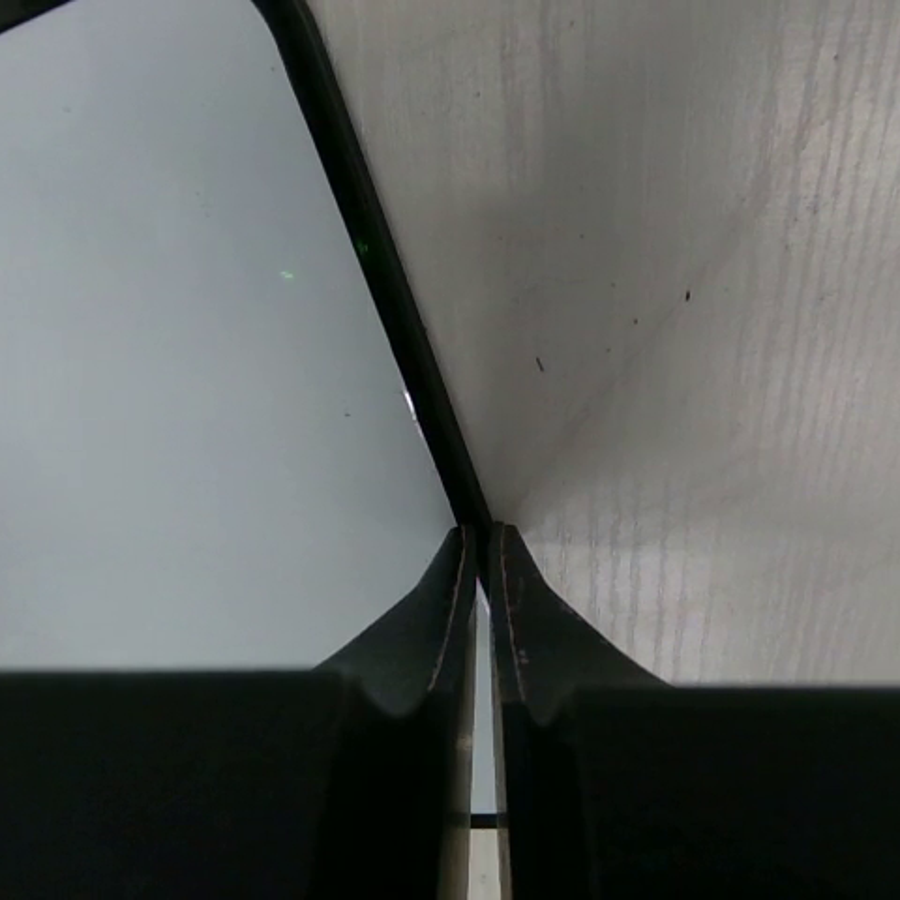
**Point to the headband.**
I'd need a view that shows the headband, and this one doesn't.

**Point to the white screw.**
I don't see any white screw in this image.

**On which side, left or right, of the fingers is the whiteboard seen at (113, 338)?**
Left, judging by the image.

